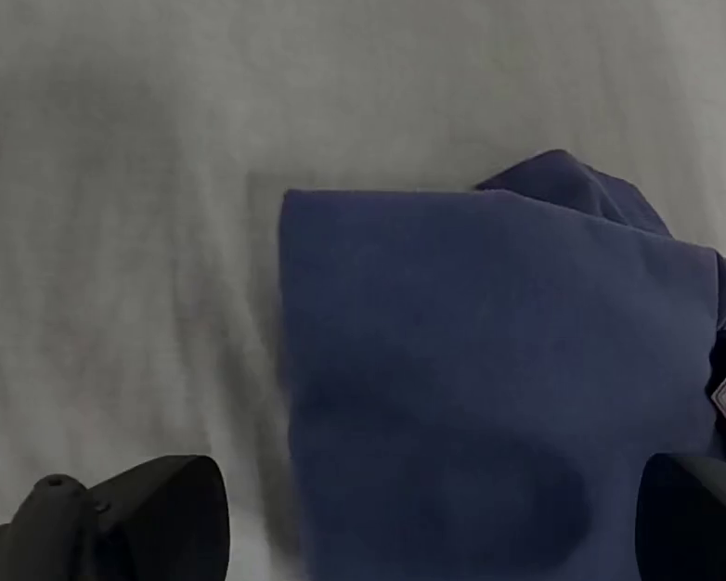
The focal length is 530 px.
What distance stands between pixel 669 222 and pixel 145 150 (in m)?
0.245

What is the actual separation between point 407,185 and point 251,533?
110mm

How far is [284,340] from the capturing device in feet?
0.444

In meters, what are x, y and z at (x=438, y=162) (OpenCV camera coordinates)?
(0.025, -0.042, 0.170)

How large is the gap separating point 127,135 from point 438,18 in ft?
0.420

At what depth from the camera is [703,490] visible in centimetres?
8.0

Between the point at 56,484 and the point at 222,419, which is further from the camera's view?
the point at 222,419

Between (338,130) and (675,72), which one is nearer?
(338,130)

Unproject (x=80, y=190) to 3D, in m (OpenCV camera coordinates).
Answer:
(-0.069, -0.022, 0.116)

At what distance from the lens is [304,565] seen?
12.6 centimetres

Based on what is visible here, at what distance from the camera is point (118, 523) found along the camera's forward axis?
0.237ft

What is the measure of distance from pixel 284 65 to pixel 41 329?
10.1 cm

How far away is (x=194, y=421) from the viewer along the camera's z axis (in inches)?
4.76

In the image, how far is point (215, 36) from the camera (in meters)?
0.139

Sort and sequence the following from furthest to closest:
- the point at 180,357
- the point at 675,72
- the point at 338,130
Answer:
1. the point at 675,72
2. the point at 338,130
3. the point at 180,357

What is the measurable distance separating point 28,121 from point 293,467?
107 millimetres

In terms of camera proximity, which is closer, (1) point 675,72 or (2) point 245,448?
(2) point 245,448

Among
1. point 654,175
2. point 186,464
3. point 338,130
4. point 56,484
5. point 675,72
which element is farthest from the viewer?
point 675,72

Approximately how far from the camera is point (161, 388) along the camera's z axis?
11.8cm

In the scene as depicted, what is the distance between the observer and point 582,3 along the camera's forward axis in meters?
0.242

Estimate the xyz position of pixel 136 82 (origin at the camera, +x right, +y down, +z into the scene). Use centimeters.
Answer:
(-6.2, -5.3, 12.6)

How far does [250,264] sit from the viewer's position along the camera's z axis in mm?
134

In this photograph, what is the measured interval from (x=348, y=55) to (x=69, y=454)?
0.141 meters
